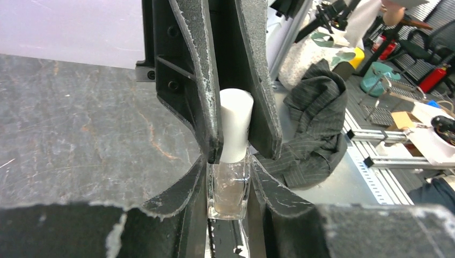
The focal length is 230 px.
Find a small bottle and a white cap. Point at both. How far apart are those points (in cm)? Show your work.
Small bottle: pixel (228, 174), depth ≈ 11.1 cm
White cap: pixel (236, 99), depth ≈ 9.1 cm
Offset in the image plane ≈ 3.3 cm
Depth offset = 11.1 - 9.1 = 2.0 cm
Straight-line distance = sqrt(offset in the image plane^2 + depth offset^2) = sqrt(3.3^2 + 2.0^2) = 3.9 cm
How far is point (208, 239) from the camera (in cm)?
44.3
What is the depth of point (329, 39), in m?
0.83
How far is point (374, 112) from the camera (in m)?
2.42
